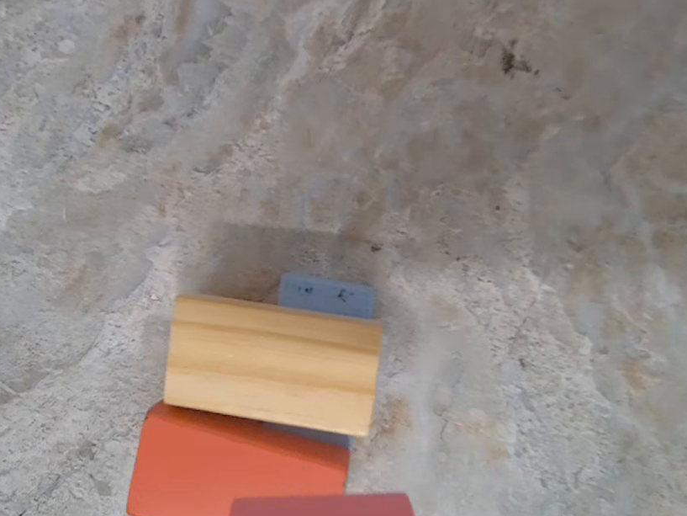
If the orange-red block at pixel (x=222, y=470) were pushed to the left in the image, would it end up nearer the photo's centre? no
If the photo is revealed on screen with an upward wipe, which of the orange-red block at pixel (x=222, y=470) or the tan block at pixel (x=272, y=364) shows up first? the orange-red block
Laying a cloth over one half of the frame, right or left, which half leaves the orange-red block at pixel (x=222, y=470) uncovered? right
